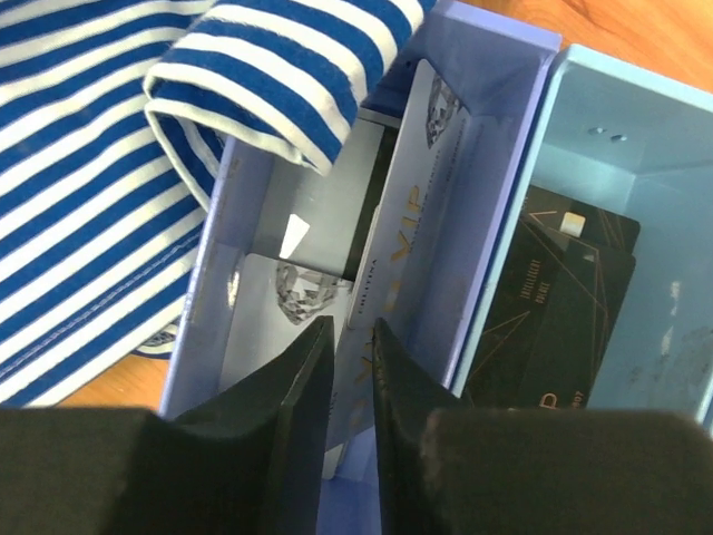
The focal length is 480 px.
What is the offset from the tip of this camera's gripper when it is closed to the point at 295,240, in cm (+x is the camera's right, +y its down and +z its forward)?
(-2.0, -2.9, 2.9)

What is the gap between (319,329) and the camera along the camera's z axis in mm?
129

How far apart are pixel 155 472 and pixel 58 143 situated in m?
0.14

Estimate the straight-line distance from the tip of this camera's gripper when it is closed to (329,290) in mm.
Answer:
30

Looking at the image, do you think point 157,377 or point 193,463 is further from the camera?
point 157,377

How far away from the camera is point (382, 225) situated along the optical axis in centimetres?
15.2

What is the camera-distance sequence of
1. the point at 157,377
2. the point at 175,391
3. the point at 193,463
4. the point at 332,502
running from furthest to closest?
the point at 157,377 → the point at 332,502 → the point at 175,391 → the point at 193,463

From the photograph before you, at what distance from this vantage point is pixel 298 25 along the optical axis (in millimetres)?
97

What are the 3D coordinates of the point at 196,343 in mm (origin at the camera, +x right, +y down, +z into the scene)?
(-46, 22, 140)

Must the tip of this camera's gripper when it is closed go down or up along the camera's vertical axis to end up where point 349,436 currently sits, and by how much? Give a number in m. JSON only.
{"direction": "down", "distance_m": 0.042}

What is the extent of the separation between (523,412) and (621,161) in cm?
18.3

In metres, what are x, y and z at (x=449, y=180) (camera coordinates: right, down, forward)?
(0.036, -0.033, 0.182)

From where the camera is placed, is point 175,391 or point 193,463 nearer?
point 193,463

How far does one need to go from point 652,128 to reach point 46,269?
18.6 cm

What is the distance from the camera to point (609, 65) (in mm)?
117

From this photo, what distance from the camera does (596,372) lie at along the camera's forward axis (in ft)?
0.60

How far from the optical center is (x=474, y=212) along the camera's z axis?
14.3 centimetres

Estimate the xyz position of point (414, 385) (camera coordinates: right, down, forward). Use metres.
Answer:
(0.011, 0.022, 0.090)

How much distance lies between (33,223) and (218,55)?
0.276 ft

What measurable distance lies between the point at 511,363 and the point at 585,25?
0.14 meters

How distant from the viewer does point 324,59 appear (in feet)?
0.31

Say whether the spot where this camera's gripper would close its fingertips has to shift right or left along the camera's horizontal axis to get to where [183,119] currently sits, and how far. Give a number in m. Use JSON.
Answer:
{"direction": "left", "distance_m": 0.043}

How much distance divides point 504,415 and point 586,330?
0.550 ft

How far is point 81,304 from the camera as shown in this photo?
0.14 m

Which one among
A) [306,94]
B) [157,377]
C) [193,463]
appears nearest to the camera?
[193,463]

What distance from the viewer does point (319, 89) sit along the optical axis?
94mm

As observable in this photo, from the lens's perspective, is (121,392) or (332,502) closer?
(332,502)
